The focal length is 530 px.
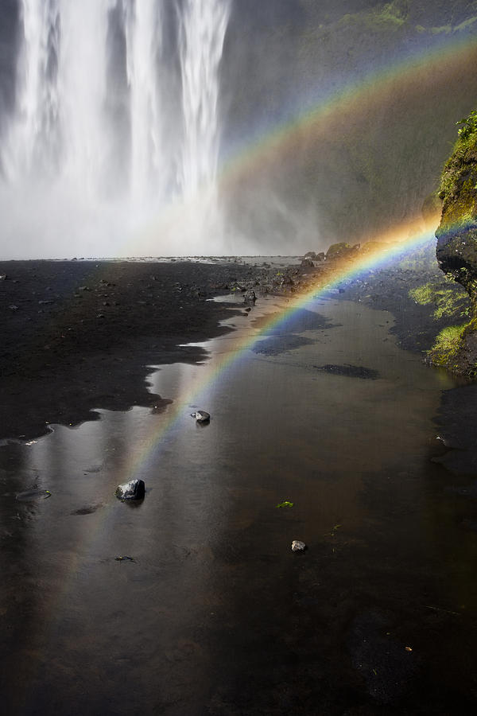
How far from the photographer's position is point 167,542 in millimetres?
4379

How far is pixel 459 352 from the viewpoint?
9.93 meters

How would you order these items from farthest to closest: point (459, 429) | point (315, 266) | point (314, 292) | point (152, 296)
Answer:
point (315, 266) → point (314, 292) → point (152, 296) → point (459, 429)

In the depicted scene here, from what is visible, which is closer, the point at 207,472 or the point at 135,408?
the point at 207,472

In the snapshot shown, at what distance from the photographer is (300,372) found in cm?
1046

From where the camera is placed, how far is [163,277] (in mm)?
32969

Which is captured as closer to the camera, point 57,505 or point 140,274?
point 57,505

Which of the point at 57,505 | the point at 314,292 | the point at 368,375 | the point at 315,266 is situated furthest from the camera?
the point at 315,266

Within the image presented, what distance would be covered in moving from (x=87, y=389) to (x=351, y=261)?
123 ft

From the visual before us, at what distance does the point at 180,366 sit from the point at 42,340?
13.6ft

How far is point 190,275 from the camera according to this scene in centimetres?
3488

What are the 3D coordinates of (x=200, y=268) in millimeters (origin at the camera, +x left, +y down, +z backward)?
(3051, -7225, -42500)

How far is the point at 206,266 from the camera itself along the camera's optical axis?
1813 inches

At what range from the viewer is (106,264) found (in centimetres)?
4769

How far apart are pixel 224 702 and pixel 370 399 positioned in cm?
622

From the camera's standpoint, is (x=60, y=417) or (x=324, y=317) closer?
(x=60, y=417)

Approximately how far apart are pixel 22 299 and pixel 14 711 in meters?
20.2

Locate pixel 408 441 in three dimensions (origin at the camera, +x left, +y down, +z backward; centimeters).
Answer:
(-214, 106, -663)

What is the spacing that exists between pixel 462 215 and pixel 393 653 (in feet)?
29.4

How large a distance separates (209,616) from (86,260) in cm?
5658

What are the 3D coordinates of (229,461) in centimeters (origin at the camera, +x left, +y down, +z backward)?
(11, 120, -606)

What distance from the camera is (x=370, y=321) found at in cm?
1717

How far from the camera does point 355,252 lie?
4800 cm
